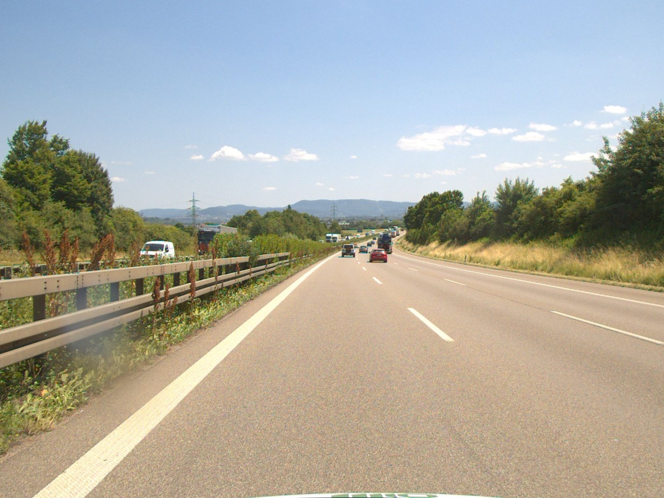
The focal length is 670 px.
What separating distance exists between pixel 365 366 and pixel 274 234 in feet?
84.7

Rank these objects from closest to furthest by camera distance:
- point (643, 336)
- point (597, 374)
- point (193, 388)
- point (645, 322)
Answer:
point (193, 388) < point (597, 374) < point (643, 336) < point (645, 322)

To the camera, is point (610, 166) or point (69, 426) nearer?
point (69, 426)

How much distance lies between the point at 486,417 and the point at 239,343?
17.8 feet

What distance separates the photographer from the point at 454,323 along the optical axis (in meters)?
13.9

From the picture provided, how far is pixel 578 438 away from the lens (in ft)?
18.4

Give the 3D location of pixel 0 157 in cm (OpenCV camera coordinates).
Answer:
(-3054, -806, 6249)

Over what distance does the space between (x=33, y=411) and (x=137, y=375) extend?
2253mm

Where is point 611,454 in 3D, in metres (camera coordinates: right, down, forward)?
(2.14, 1.50, 5.09)

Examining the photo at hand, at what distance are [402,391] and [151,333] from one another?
4443 millimetres

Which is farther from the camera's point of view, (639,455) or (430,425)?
(430,425)

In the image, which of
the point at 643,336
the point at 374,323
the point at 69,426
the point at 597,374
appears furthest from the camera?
the point at 374,323

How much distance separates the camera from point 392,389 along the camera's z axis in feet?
24.1

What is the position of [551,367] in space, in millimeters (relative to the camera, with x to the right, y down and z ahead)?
(2917, 1500, 8838)

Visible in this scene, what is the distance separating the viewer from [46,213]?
6245 centimetres

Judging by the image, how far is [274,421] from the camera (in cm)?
592

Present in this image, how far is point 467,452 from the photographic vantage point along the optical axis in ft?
16.7

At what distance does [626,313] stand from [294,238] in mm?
34124

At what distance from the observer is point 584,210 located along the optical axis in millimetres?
48912

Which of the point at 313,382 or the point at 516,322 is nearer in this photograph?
the point at 313,382

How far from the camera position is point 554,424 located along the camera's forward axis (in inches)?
233

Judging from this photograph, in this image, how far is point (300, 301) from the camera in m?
19.3

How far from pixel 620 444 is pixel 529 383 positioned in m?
2.37
